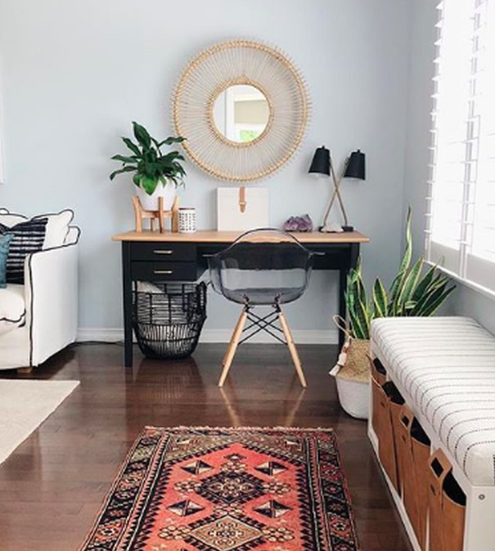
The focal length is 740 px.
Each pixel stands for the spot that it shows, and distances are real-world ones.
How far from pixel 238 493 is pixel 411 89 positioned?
2944 mm

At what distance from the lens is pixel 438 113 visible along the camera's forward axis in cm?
363

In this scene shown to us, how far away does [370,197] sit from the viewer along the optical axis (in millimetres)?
4784

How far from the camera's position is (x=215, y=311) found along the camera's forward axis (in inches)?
193

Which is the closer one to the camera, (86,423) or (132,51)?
(86,423)

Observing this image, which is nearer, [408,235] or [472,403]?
[472,403]

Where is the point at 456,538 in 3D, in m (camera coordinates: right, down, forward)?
(0.47, 0.59, 1.64)

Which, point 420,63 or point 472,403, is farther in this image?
point 420,63

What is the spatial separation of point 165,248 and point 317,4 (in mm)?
1800

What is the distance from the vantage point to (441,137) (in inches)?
141

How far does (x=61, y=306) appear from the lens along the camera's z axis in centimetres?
444

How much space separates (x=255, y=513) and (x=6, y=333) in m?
2.13

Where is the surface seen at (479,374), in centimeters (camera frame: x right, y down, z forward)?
(67, 29, 214)

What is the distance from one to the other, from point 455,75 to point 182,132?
6.20ft

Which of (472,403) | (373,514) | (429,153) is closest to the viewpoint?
(472,403)

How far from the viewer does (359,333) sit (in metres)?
3.45

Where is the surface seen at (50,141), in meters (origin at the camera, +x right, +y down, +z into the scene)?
(-1.27, -0.86, 4.79)

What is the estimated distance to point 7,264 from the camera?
14.1 feet

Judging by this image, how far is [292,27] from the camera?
4.66 metres

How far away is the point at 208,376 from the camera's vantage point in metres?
4.10

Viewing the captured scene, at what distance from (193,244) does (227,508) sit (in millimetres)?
2045

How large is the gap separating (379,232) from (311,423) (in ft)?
6.05

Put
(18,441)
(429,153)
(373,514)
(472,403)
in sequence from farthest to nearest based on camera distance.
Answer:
(429,153) > (18,441) > (373,514) > (472,403)
